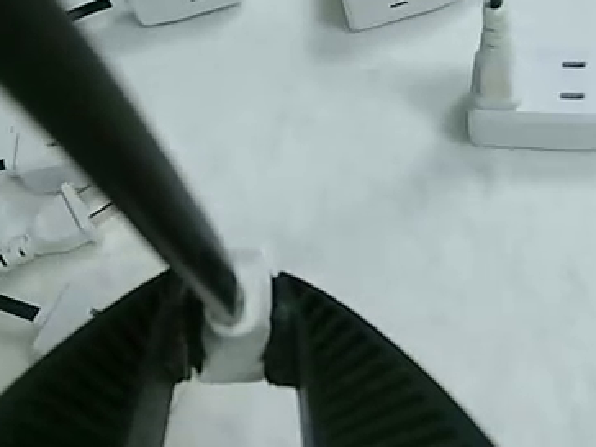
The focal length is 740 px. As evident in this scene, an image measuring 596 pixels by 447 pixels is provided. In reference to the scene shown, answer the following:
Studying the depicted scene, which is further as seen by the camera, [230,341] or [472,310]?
[472,310]

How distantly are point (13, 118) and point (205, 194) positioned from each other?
10.1 centimetres

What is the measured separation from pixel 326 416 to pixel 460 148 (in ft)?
0.582

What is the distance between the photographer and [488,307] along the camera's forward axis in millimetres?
234

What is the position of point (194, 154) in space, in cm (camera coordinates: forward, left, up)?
(28.2, 4.0, 2.6)

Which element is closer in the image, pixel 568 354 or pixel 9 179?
pixel 568 354

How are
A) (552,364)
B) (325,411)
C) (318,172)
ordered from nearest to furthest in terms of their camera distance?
1. (325,411)
2. (552,364)
3. (318,172)

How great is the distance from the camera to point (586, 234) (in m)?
0.237

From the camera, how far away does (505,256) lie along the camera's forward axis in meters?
0.239

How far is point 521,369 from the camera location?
22.4 cm

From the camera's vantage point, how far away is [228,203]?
26.9cm

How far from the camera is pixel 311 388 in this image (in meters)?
0.104

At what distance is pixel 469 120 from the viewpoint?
0.252m

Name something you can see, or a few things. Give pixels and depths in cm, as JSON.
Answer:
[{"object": "white plug", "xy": [238, 347], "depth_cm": 12.2}]

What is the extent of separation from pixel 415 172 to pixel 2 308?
0.151 metres

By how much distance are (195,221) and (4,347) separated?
0.674 feet

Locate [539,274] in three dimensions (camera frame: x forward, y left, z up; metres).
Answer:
(0.235, -0.073, -0.015)

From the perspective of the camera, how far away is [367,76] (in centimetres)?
28.0
